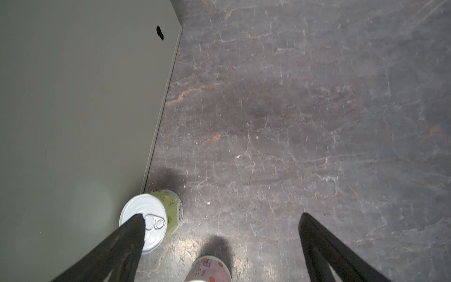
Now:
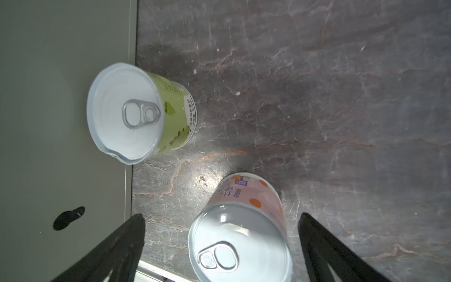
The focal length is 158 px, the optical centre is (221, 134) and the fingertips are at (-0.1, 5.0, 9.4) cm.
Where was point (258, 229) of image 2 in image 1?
out of view
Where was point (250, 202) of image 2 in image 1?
[209, 279]
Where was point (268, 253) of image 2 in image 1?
out of view
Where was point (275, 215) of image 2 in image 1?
out of view
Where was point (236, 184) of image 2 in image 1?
[203, 266]
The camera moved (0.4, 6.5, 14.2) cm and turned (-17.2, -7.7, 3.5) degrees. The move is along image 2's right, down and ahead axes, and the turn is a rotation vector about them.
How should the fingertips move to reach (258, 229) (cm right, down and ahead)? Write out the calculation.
Match in image 1: out of view, so can't triangulate
Depth by eye ≈ 10.6 cm
Right of the camera ≈ 2.4 cm
Down from the camera ≈ 5.9 cm
Offset = (right, down, depth) - fingertips = (2.4, 5.9, 10.6) - (-0.1, 5.0, 9.4) = (2.5, 0.9, 1.2) cm
Between the fingers? maybe
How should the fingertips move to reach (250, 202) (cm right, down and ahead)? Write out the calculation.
Match in image 1: (209, 279)
Lens distortion: small, but non-square pixels can throw off triangulation
Depth by eye ≈ 11.2 cm
Right of the camera ≈ 2.1 cm
Down from the camera ≈ 4.5 cm
Offset = (right, down, depth) - fingertips = (2.1, 4.5, 11.2) - (-0.1, 5.0, 9.4) = (2.2, -0.5, 1.8) cm
Between the fingers? no
